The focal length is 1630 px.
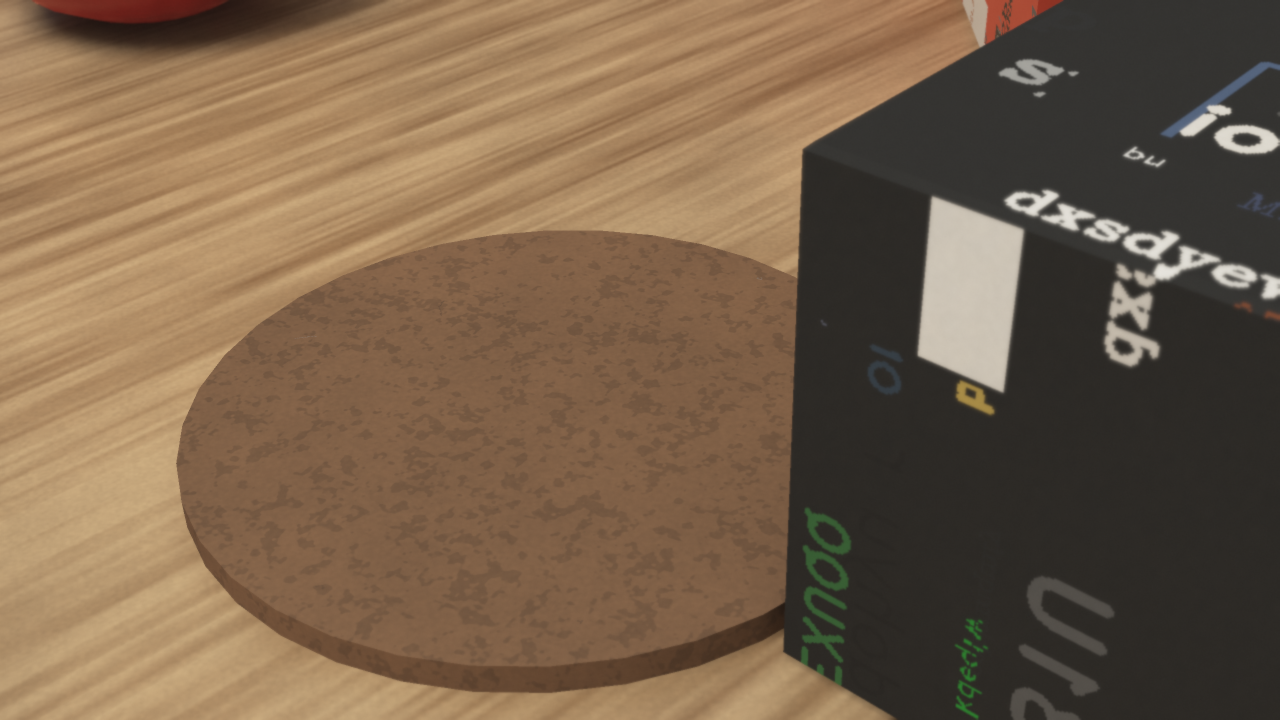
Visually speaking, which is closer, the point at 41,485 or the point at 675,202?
the point at 41,485

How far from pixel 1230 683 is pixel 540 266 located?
13.3 centimetres

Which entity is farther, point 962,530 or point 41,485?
point 41,485

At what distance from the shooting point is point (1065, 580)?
0.487 ft

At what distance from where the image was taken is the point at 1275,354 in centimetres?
12.4

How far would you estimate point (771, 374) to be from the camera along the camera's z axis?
0.222m

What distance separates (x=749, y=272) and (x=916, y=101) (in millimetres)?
92

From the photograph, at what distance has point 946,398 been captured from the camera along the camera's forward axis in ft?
0.489

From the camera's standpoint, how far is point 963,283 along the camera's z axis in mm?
142

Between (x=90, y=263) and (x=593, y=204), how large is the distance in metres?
0.081

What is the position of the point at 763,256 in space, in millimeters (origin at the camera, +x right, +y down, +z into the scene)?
(19, -16, 257)

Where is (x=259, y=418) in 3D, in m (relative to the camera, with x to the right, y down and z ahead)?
(-0.050, 0.008, 0.216)

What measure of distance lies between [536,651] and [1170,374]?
0.078 meters

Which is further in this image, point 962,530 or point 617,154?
point 617,154

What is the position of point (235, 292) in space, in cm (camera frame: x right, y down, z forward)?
(-6.2, -1.0, 25.1)

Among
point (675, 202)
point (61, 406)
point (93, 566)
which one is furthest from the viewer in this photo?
point (675, 202)

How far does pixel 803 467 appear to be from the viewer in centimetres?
16.7

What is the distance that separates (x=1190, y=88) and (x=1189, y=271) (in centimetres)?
3.5

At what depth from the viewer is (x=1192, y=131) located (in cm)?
14.7

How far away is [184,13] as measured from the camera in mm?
332

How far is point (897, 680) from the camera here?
171 mm

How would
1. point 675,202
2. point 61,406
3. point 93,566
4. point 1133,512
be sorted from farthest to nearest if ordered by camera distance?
point 675,202
point 61,406
point 93,566
point 1133,512

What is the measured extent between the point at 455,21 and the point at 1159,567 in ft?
0.764
